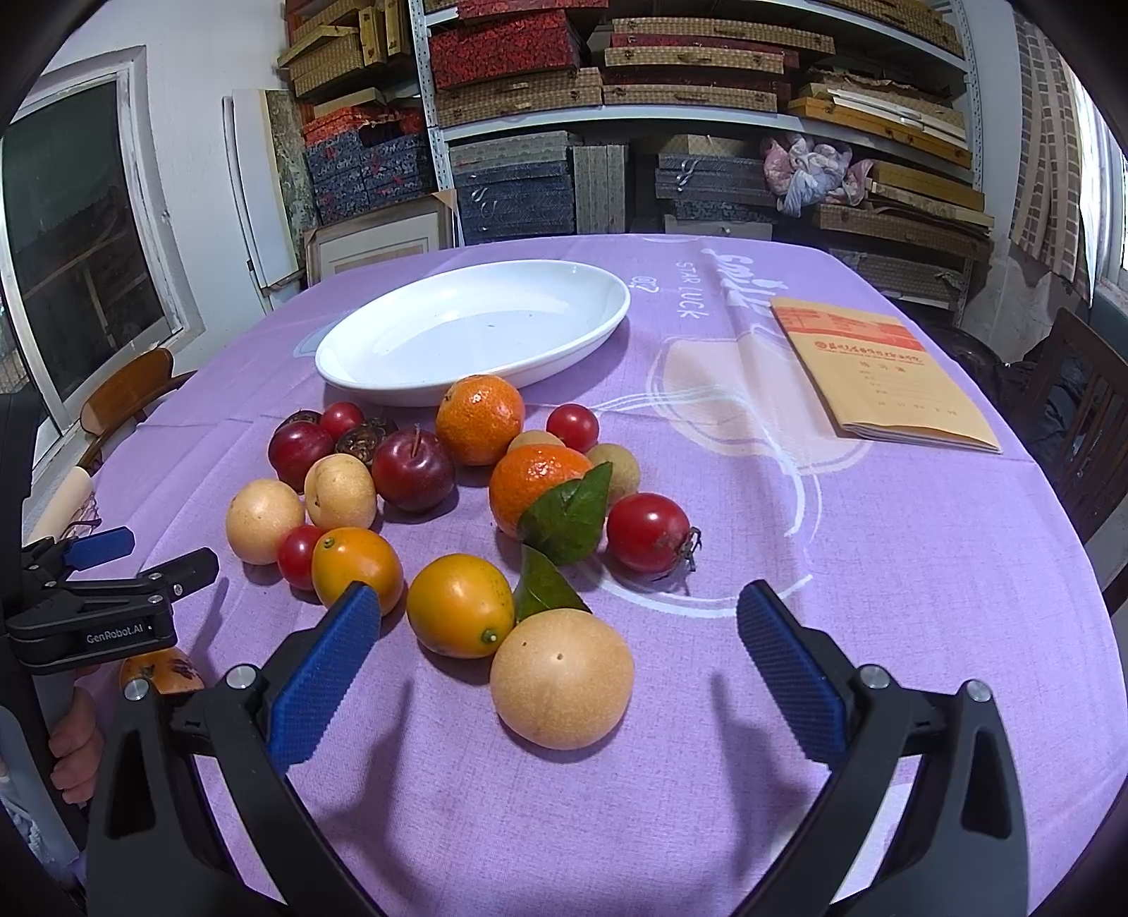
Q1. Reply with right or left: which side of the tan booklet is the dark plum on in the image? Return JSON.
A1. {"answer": "left"}

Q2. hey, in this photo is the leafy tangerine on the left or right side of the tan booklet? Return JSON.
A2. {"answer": "left"}

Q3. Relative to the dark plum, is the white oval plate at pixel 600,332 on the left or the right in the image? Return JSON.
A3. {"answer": "right"}

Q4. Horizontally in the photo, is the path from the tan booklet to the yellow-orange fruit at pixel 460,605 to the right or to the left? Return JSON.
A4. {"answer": "left"}

